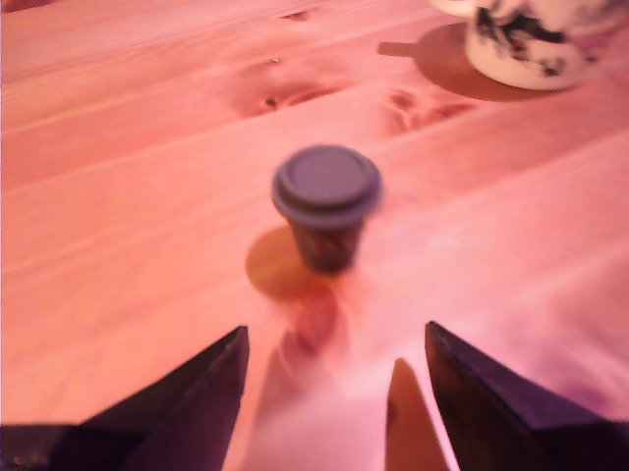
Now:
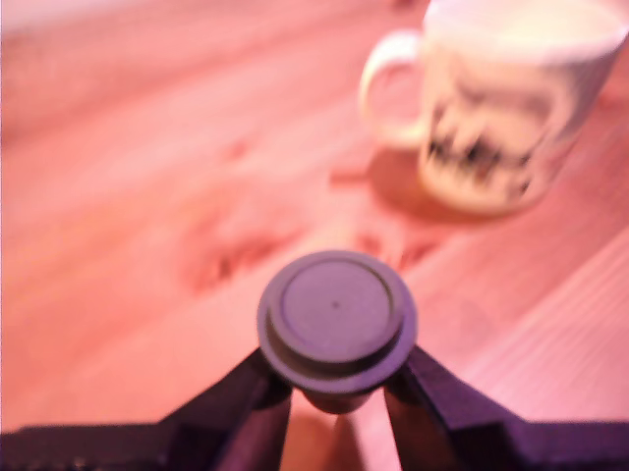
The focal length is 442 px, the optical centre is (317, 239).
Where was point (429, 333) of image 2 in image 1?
[439, 169]
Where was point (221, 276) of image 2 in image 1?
[268, 108]
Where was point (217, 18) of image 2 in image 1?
out of view
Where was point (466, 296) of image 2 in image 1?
[480, 149]
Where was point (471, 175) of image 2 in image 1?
[511, 46]
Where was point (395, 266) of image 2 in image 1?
[422, 120]
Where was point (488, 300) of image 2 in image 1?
[500, 154]
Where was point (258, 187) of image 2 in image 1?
[311, 47]
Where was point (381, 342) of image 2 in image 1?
moved
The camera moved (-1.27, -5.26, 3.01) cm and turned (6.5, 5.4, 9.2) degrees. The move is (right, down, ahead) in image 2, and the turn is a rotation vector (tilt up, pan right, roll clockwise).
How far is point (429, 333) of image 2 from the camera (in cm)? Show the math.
Match in image 1: (439, 169)
Lens distortion: small
Without the rotation = (439, 169) rotated by (-6.5, -5.4, -9.2) degrees = (386, 206)
Shift in y = 206 - 333 = -127 px
Pixels from centre = 206 - 239 = -33 px
Depth = (focal length · move down - pixels from centre · move ahead) / shift = (442 · (-5.26) - (-33) · 3.01) / (-127) = (-2324.92 - (-99.33)) / (-127) = -2225.59 / (-127) = 17.5 cm
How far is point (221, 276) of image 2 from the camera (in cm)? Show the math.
Match in image 1: (268, 108)
Lens distortion: small
Without the rotation = (268, 108) rotated by (-6.5, -5.4, -9.2) degrees = (211, 172)
Shift in y = 172 - 276 = -104 px
Pixels from centre = 172 - 239 = -67 px
Depth = (focal length · move down - pixels from centre · move ahead) / shift = (442 · (-5.26) - (-67) · 3.01) / (-104) = (-2324.92 - (-201.67)) / (-104) = -2123.25 / (-104) = 20.4 cm
